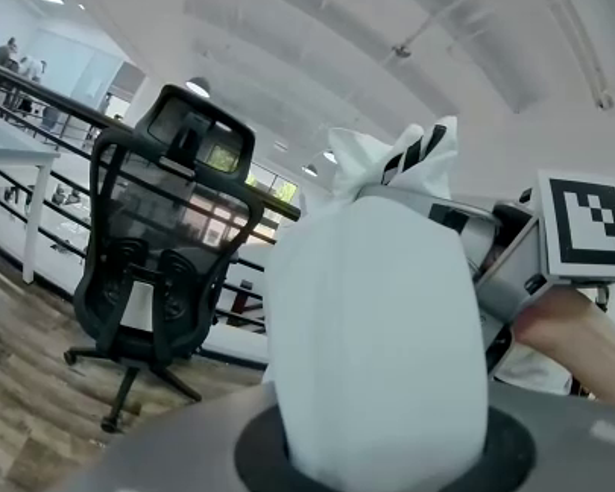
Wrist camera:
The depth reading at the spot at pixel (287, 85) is four hundred ninety centimetres.
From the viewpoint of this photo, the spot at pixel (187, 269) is seventy-seven centimetres away.
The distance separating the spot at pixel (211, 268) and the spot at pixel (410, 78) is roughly four hundred five centimetres.
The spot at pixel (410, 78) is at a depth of two hundred ninety-nine centimetres.
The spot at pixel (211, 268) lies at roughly seventy-nine centimetres from the camera.
